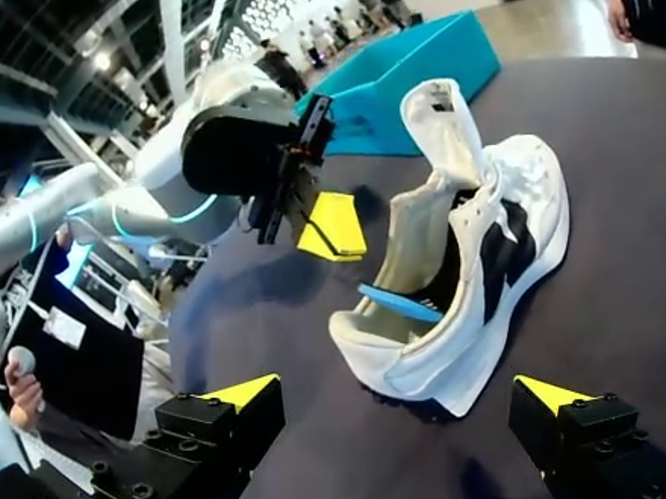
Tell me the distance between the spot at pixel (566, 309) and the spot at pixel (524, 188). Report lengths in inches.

4.1 in

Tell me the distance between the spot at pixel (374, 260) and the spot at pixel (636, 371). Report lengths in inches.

12.3 in

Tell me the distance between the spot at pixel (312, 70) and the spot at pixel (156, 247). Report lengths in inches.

196.4 in

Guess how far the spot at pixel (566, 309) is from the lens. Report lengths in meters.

0.199 m

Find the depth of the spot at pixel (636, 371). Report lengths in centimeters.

13.1 cm

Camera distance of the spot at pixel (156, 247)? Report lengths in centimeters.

254.9 cm

